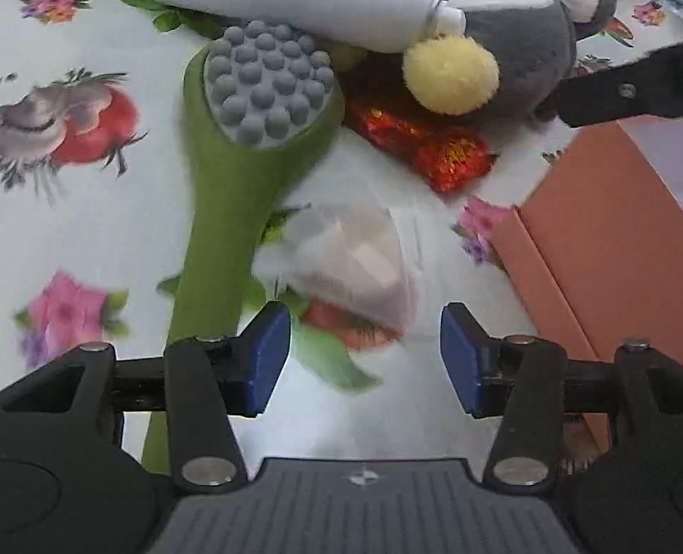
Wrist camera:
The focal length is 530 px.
(1) Checking: how far is pixel <553, 219> from my camera right now? No need to be exact.
Solution: About 280 mm
(2) I want to know how far pixel <301, 103> is from the camera. No need to be exact.
Solution: About 284 mm
(3) Estimate the distance that separates pixel <607, 495> and pixel <553, 219>. No need to be exact.
Solution: About 249 mm
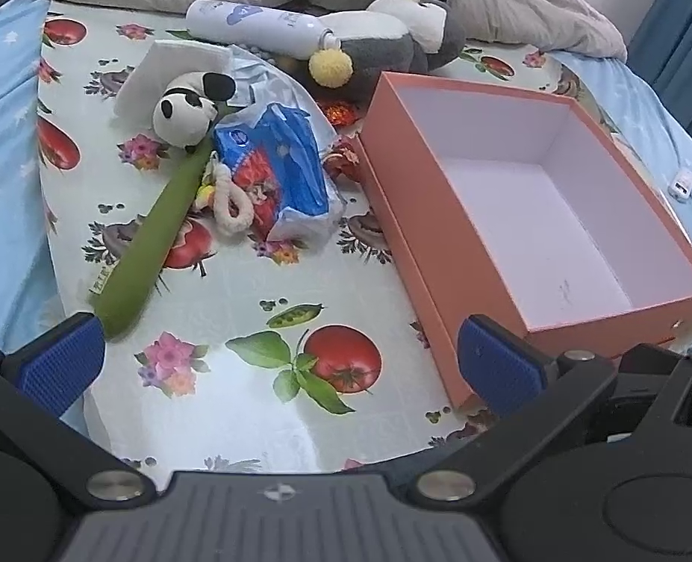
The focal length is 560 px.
(4) Checking: how far is pixel <652, 22> from my camera right now? No need to be exact.
Solution: About 2324 mm
(5) I want to know how far pixel <552, 339> is from the camera. No need to be exact.
Solution: About 419 mm
(6) Estimate the distance that separates pixel <552, 339> and pixel <320, 223>. No need to be exact.
Solution: About 252 mm
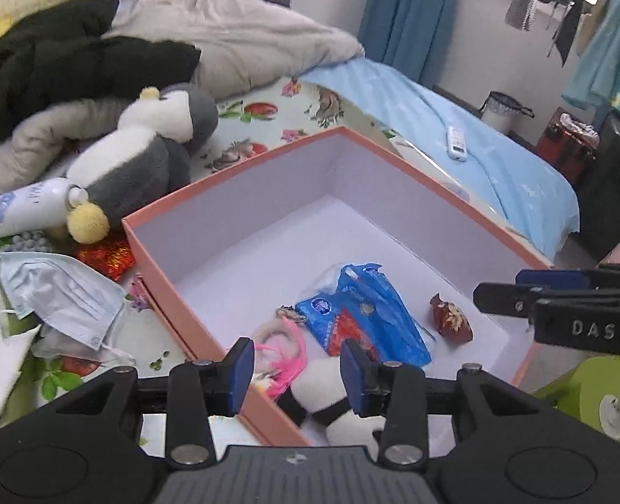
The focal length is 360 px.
(7) Checking: how far is pixel <224, 398> from my camera right now? No need to be exact.
Solution: About 91 mm
(8) I want to know how far pixel <303, 53> is from the camera. No need to be exact.
Solution: About 841 mm
(9) Estimate the distance that separates pixel <272, 304> and pixel <303, 53>. No need to be exact.
Solution: About 719 mm
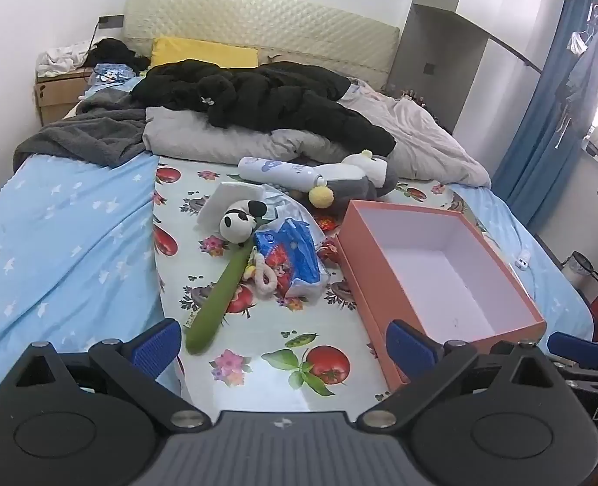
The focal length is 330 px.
(10) Checking: how far is pixel <273, 377> from my camera right now? No need to be exact.
Solution: About 445 mm
(11) I want to know how far pixel <232, 98> is from the camera. No need to be exact.
Solution: About 861 mm
(12) Estimate the distance that separates pixel <483, 155> and pixel <115, 335>. No need to be exact.
Solution: About 2776 mm
